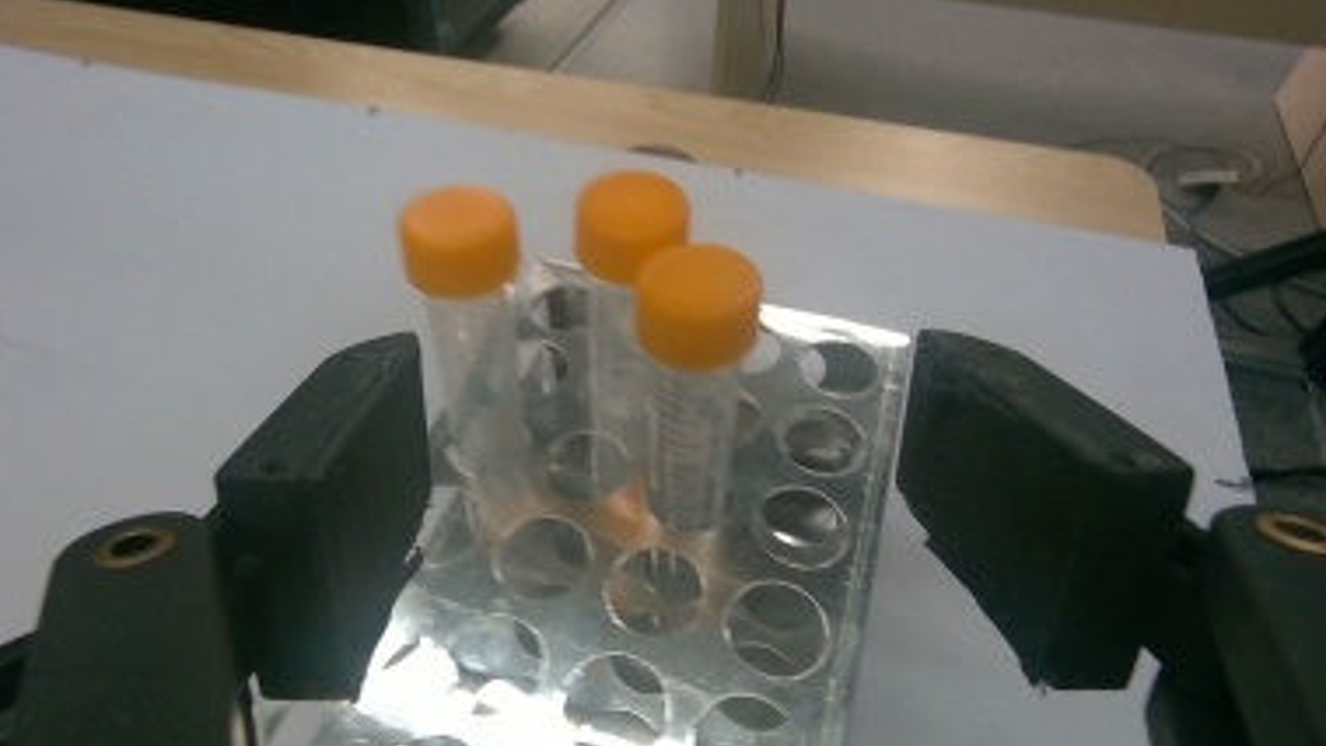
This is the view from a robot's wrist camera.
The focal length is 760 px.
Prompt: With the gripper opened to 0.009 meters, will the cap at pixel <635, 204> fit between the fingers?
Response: No.

